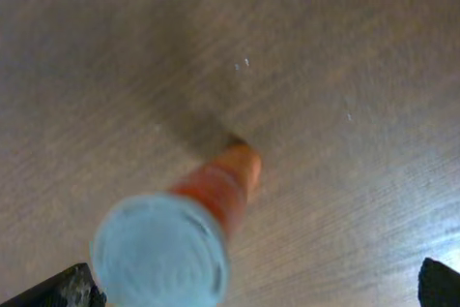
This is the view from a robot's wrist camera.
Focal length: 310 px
Q1. camera view, up or down, to get the fingers pointed at the pale cap at (164,259)
A1. Head up to aim at the pale cap at (164,259).

Q2. Right or left: which way to slide the gripper toward the pale cap at (164,259)?
A2. Left!

Q3. From this vantage point, how far off is the pale cap at (164,259)?
A3. Looks like 3.0 inches.

